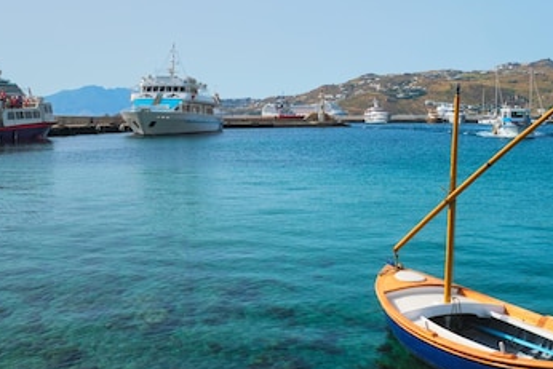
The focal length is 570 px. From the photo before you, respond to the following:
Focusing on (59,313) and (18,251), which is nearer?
(59,313)

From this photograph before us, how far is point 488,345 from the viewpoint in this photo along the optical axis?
14317 mm

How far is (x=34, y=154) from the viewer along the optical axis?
74774mm

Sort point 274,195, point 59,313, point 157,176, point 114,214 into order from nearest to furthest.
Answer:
point 59,313
point 114,214
point 274,195
point 157,176

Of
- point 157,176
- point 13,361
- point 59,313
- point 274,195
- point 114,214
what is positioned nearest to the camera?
point 13,361

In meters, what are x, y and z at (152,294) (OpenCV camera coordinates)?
(-4.23, 3.76, 19.31)

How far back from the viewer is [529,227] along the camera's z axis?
31332 mm

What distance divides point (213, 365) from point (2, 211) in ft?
82.3

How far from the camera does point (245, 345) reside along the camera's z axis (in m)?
15.3

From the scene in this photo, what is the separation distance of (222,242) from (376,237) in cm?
756

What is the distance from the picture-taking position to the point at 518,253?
25.7m

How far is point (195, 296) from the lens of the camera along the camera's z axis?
19.3 metres

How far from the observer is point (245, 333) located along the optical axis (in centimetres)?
1613

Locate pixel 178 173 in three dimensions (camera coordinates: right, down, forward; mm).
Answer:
(-9870, -1089, 56917)

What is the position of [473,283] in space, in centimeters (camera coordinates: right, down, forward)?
(707, 358, 2105)

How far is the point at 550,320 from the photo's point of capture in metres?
13.9

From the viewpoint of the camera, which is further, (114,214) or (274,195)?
(274,195)

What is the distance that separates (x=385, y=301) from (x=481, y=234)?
52.2 ft

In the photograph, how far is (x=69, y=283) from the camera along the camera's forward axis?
66.2 feet

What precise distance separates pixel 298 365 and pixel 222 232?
15.7 metres

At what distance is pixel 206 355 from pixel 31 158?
60.6 m

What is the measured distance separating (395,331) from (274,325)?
3594 millimetres

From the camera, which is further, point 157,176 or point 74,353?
point 157,176
